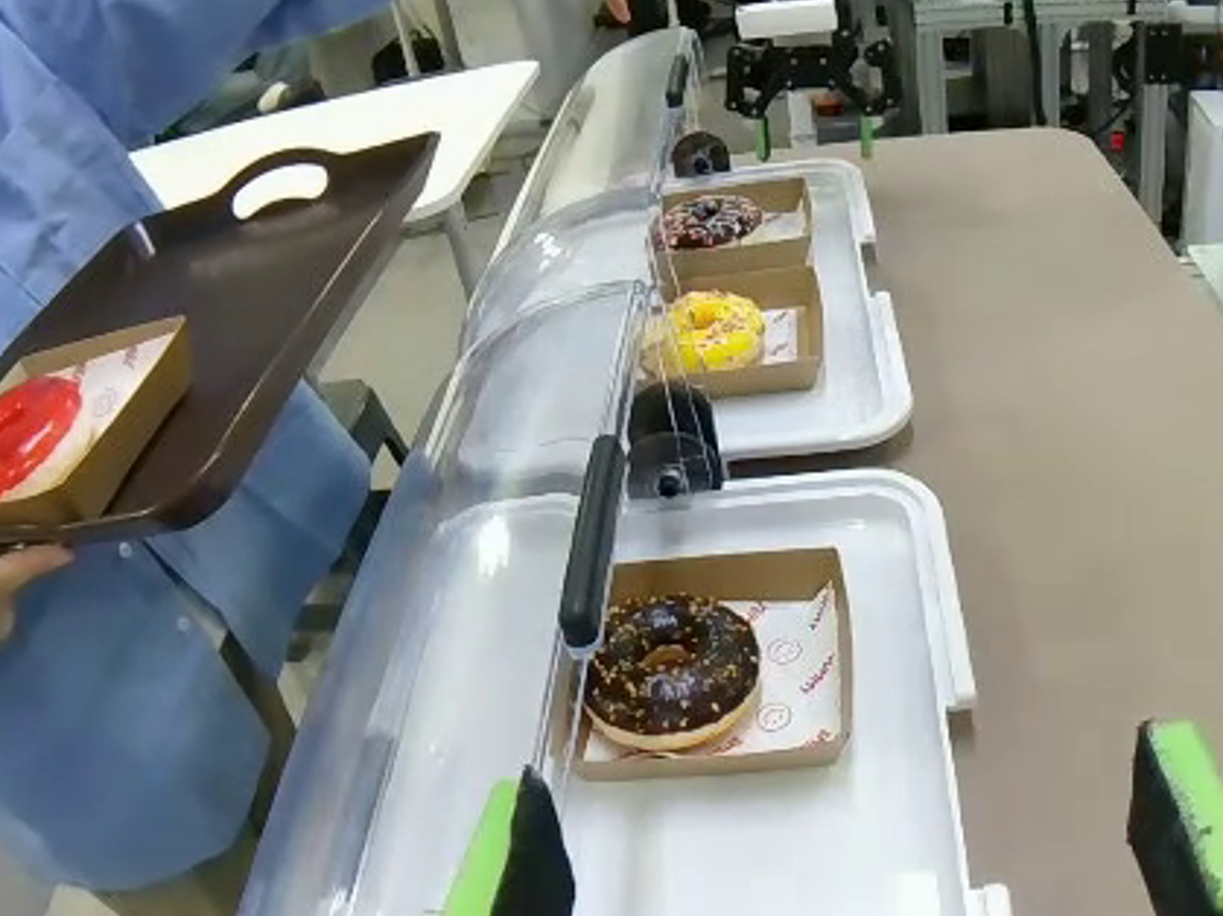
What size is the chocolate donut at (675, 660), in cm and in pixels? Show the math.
True size ≈ 8.2 cm
Edge pixels: (591, 672), (757, 672)
Apparent size = 757 - 591 = 166 px
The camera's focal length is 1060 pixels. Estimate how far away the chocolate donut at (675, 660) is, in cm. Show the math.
Distance = focal length × true size / apparent size = 1060 × 8.2 / 166 = 52.4 cm
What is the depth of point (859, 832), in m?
0.455
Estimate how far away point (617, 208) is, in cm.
60.1
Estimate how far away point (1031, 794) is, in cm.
46.5
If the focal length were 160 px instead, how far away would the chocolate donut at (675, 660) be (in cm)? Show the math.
Distance = focal length × true size / apparent size = 160 × 8.2 / 166 = 7.9 cm
